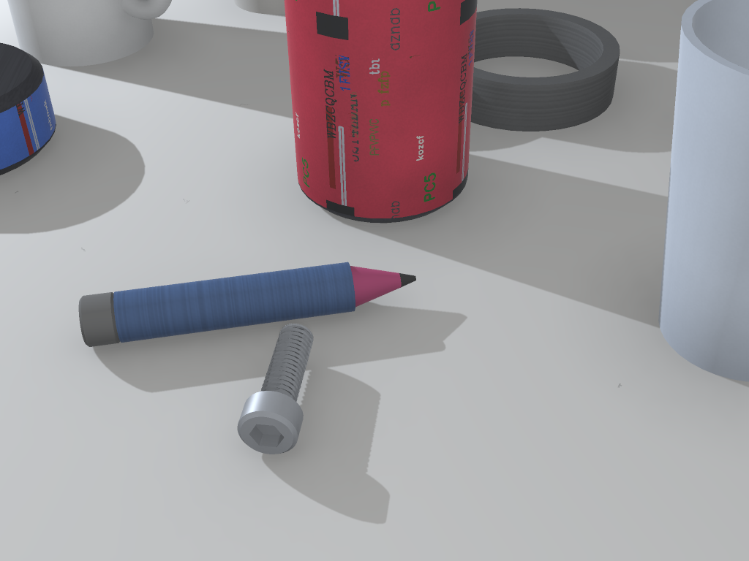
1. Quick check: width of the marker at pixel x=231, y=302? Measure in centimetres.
1.7 cm.
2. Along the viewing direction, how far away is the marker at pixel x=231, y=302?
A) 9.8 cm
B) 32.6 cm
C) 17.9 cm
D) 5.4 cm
B
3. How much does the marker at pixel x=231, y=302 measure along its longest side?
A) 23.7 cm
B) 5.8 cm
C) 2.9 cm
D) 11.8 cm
D
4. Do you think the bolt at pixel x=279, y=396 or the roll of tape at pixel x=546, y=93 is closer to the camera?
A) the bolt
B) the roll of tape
A
